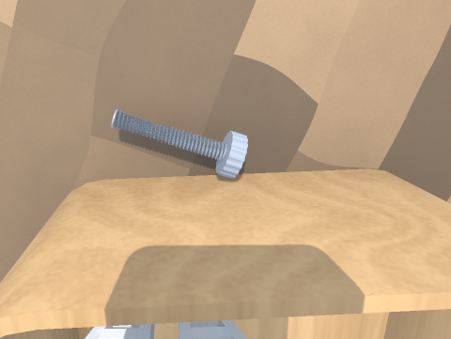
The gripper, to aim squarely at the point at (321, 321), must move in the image down.
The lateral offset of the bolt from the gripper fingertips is 2.3 cm to the right.
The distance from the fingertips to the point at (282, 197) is 5.2 cm.
